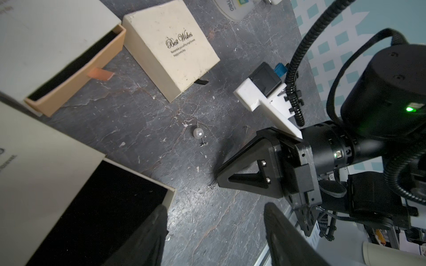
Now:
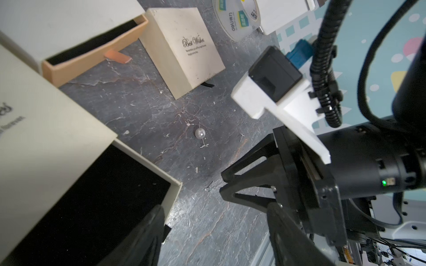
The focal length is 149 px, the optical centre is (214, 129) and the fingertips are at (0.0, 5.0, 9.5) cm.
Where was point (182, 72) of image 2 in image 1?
[169, 77]
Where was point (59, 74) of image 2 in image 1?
[44, 106]
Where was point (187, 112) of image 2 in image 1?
[183, 113]
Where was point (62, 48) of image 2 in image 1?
[40, 82]
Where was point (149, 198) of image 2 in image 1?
[147, 204]
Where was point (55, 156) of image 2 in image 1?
[48, 184]
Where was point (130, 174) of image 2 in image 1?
[125, 186]
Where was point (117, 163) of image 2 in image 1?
[111, 178]
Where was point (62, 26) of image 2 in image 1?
[37, 60]
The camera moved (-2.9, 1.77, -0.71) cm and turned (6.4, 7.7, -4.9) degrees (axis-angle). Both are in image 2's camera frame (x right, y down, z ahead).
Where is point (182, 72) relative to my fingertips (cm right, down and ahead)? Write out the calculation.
In image 1: (169, 77)
Lens distortion: small
Without the rotation = (169, 77) rotated by (-6.4, -7.7, 4.9) degrees = (152, 88)
Parallax in x = 152 - 182 = -30 px
Pixels from centre = 152 - 214 = -62 px
Depth = (focal length * move right - pixels from centre * move ahead) / parallax = (149 * (-2.9) - (-62) * (-0.71)) / (-30) = (-432.1 - 44.02) / (-30) = -476.12 / (-30) = 15.9 cm
Right of the camera ≈ -3.4 cm
Down from the camera ≈ -5.6 cm
Offset = (right, down, depth) - fingertips = (-3.4, -5.6, 15.9) - (0.0, 5.0, 9.5) = (-3.4, -10.6, 6.4) cm
Between the fingers? no
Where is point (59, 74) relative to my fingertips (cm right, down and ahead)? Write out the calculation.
In image 1: (44, 106)
Lens distortion: small
Without the rotation = (44, 106) rotated by (-6.4, -7.7, 4.9) degrees = (-4, 102)
Parallax in x = -4 - 59 = -63 px
Pixels from centre = -4 - 214 = -218 px
Depth = (focal length * move right - pixels from centre * move ahead) / parallax = (149 * (-2.9) - (-218) * (-0.71)) / (-63) = (-432.1 - 154.78) / (-63) = -586.88 / (-63) = 9.3 cm
Right of the camera ≈ -9.8 cm
Down from the camera ≈ -3.2 cm
Offset = (right, down, depth) - fingertips = (-9.8, -3.2, 9.3) - (0.0, 5.0, 9.5) = (-9.8, -8.2, -0.2) cm
Between the fingers? no
